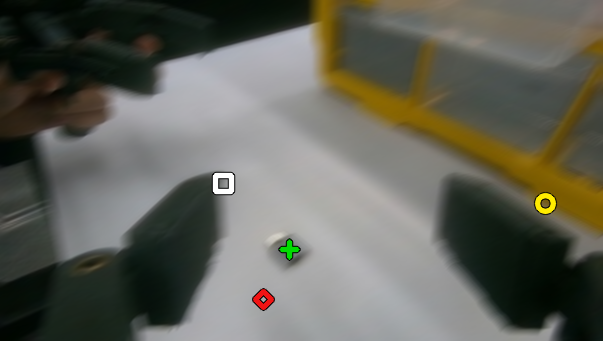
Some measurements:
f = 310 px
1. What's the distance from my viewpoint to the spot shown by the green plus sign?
205 mm
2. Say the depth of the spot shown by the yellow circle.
237 mm
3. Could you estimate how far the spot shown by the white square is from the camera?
267 mm
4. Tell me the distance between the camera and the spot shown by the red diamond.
187 mm
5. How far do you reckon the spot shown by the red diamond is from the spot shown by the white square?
112 mm
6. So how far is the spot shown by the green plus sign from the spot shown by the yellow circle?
201 mm
